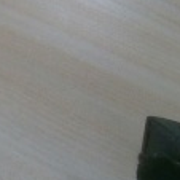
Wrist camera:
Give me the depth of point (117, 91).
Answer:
About 15.5 centimetres.
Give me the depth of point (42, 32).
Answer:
About 16.1 centimetres.
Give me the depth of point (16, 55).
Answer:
About 15.1 centimetres.
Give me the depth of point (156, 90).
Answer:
About 16.1 centimetres.
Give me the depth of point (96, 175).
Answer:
About 13.2 centimetres.
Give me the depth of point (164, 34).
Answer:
About 18.0 centimetres.
